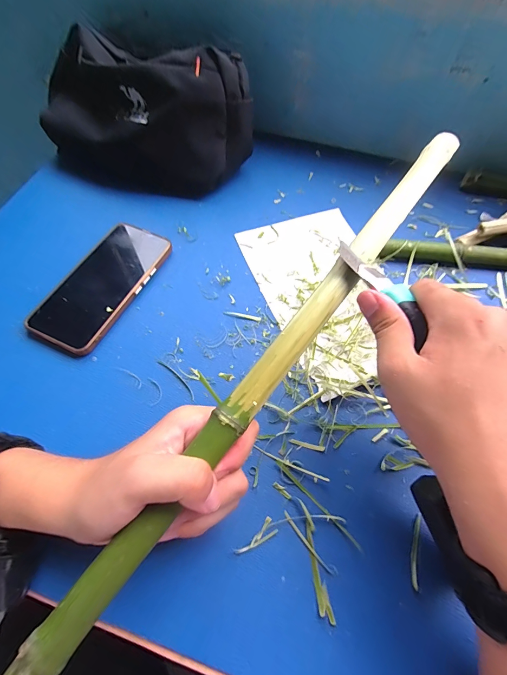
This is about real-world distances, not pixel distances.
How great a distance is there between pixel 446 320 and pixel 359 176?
1.169 ft

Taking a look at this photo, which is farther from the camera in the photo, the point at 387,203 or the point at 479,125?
the point at 479,125

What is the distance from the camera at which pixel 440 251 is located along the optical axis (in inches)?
14.90

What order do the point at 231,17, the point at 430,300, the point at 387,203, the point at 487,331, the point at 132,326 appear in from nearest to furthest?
1. the point at 487,331
2. the point at 430,300
3. the point at 387,203
4. the point at 132,326
5. the point at 231,17

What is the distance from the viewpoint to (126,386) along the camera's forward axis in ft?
1.003

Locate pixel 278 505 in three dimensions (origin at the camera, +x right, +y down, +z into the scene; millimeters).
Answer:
(20, 132, 260)

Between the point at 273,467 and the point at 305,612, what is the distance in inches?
3.77

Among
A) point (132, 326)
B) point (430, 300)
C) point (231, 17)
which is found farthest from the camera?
point (231, 17)

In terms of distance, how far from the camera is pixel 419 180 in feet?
0.900

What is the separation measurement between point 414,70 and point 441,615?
0.548 meters

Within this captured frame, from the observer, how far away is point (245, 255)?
0.392 metres

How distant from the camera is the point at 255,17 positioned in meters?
0.408

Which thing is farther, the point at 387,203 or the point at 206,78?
the point at 206,78

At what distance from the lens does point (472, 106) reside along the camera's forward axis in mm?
418

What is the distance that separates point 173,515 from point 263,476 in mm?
95

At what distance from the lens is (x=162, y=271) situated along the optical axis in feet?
1.223

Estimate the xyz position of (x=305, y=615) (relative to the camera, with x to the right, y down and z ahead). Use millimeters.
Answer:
(35, 190, 227)

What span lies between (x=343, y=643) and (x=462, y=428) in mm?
171

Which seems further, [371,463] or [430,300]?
[371,463]

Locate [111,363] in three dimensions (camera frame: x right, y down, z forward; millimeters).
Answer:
(-136, 25, 317)

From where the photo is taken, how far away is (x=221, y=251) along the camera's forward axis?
393 millimetres

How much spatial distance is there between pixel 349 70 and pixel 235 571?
1.837ft

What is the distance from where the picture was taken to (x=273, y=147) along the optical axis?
0.487 m
